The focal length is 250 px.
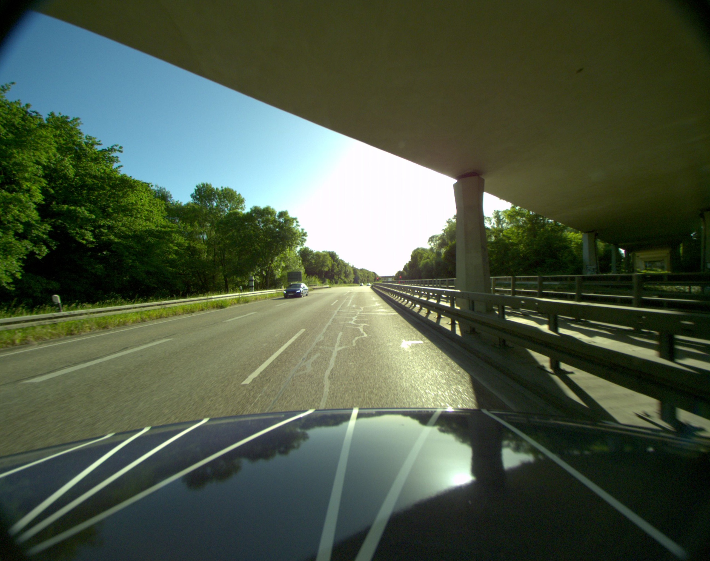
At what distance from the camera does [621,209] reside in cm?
1641

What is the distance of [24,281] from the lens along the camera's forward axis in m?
14.8

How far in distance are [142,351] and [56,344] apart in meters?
3.28

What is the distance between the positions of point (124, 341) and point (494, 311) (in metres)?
10.3

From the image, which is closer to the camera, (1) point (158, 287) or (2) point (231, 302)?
(2) point (231, 302)

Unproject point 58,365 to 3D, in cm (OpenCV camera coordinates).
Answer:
(-650, 180, 545)

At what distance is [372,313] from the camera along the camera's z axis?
39.8ft

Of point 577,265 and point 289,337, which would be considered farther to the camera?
point 577,265

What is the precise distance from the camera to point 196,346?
6.75 metres

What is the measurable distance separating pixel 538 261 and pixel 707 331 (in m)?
32.9

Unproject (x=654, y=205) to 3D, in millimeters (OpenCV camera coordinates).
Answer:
(18941, -4941, 15819)

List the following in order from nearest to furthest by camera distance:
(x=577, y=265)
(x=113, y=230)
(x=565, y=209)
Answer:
(x=565, y=209) → (x=113, y=230) → (x=577, y=265)

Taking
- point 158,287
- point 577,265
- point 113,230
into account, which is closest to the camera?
point 113,230

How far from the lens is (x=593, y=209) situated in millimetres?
15974

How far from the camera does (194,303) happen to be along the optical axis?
45.5ft

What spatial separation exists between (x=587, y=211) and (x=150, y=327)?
25287mm

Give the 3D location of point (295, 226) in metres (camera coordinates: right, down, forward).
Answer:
(-8.55, -7.96, 35.15)

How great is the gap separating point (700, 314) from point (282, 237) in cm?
3435

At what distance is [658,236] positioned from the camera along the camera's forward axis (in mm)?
36995

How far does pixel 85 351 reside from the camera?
21.9 ft

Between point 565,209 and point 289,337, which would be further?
point 565,209

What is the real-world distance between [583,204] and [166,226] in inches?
1309

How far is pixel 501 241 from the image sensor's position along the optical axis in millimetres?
37083
